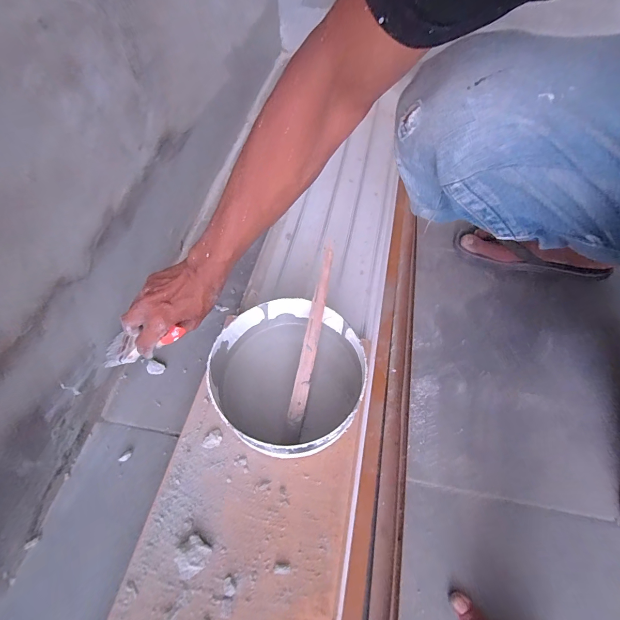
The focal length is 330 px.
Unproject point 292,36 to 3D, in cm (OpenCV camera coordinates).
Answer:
(-5.3, -81.2, 99.0)

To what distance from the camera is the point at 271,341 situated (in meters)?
0.460

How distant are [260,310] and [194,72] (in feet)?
1.555

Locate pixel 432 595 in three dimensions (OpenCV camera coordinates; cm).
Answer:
(13.4, 31.4, 36.5)

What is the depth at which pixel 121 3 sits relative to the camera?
41.3 centimetres

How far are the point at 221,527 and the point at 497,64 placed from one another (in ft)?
1.619

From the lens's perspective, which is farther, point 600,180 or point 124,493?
point 124,493

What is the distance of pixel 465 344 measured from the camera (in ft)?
1.696

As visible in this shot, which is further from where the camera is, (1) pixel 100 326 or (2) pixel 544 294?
(2) pixel 544 294

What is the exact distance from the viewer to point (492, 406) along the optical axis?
0.465m

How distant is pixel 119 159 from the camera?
452 millimetres

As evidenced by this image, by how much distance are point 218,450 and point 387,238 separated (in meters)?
0.436

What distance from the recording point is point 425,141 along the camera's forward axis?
28.6 cm

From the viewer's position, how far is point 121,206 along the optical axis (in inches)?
18.52

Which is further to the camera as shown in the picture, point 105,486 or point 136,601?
point 105,486

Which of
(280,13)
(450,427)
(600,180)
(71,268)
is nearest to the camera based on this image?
(600,180)

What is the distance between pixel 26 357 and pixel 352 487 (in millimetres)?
391

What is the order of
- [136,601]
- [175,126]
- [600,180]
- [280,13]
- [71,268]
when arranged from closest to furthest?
1. [600,180]
2. [136,601]
3. [71,268]
4. [175,126]
5. [280,13]

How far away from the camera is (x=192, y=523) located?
0.360 meters

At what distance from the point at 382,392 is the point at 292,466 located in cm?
15.7

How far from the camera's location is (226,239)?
1.173 feet

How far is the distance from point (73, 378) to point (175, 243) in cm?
29.0

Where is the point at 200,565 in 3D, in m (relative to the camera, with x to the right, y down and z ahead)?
(-0.111, 0.260, 0.338)
